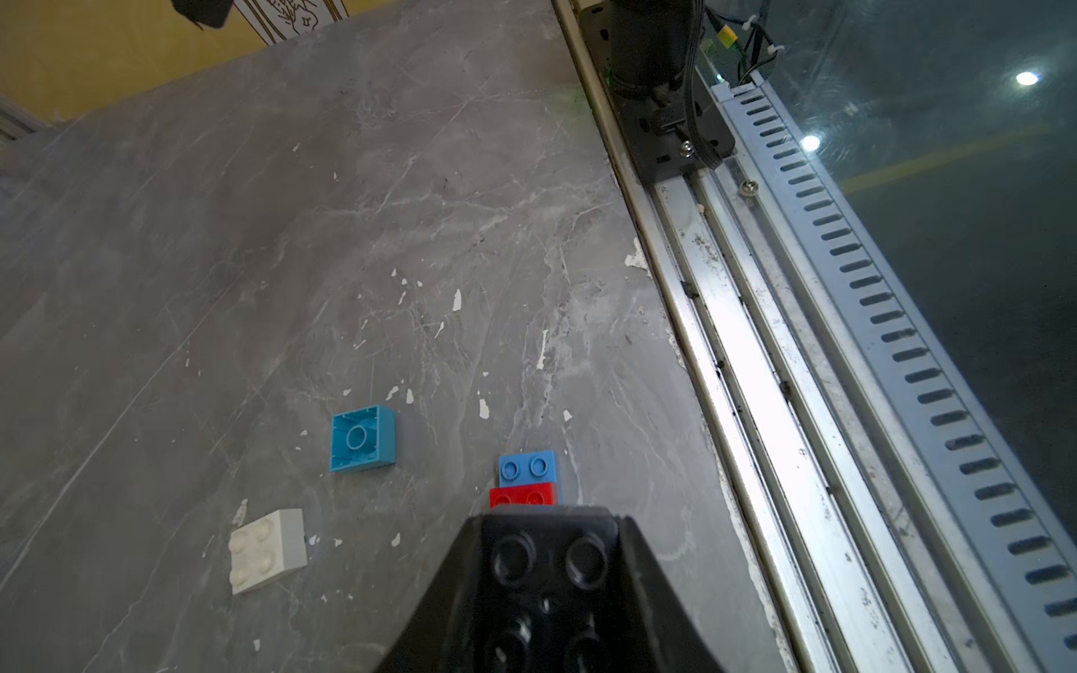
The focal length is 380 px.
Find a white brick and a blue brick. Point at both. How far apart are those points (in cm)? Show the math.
White brick: pixel (267, 548), depth ≈ 21.4 cm
Blue brick: pixel (364, 431), depth ≈ 22.7 cm
Offset across the image ≈ 7.7 cm
Depth offset = 22.7 − 21.4 = 1.3 cm
Total distance = √(offset across the image² + depth offset²) = √(7.7² + 1.3²) = 7.8 cm
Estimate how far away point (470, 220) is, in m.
0.299
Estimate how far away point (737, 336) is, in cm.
22.9
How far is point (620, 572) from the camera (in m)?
0.076
